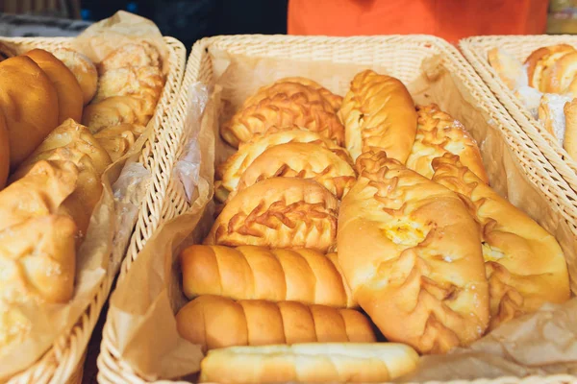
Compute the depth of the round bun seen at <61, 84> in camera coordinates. 25.5 inches
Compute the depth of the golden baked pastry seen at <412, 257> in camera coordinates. 19.8 inches
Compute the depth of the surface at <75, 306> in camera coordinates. 18.3 inches
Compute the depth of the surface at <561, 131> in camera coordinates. 26.7 inches
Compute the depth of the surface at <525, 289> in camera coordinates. 20.3 inches
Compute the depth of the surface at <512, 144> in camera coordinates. 25.4 inches
